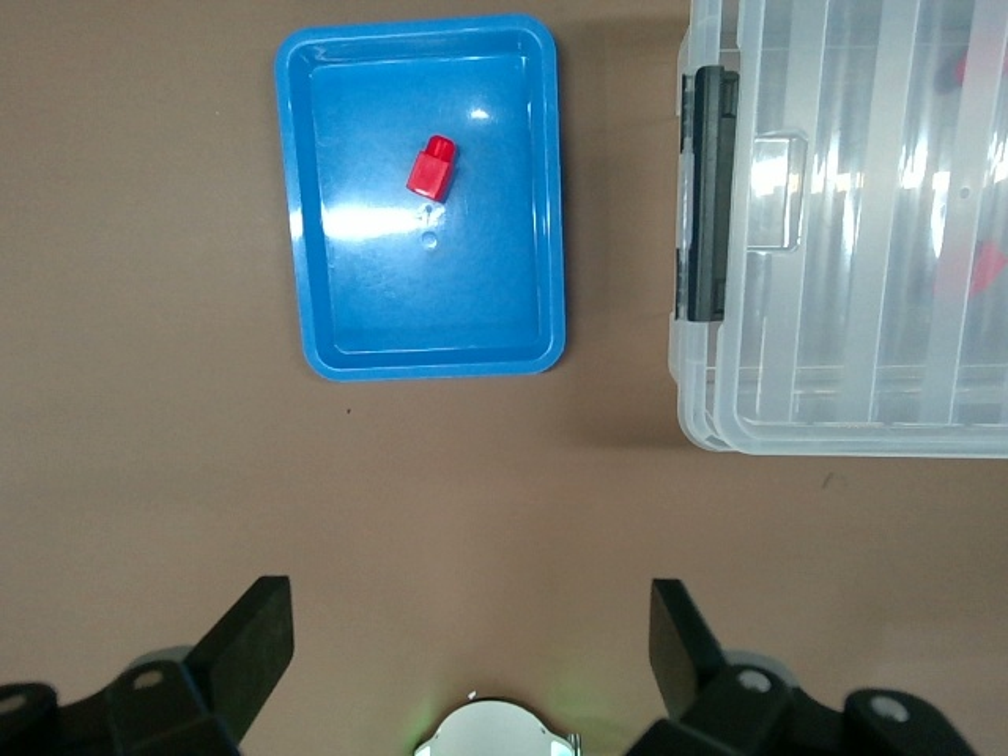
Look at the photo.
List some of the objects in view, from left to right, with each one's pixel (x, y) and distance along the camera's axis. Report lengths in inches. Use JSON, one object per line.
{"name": "blue plastic tray", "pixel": [391, 282], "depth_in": 24.7}
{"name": "small red plastic object", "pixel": [430, 177], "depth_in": 22.8}

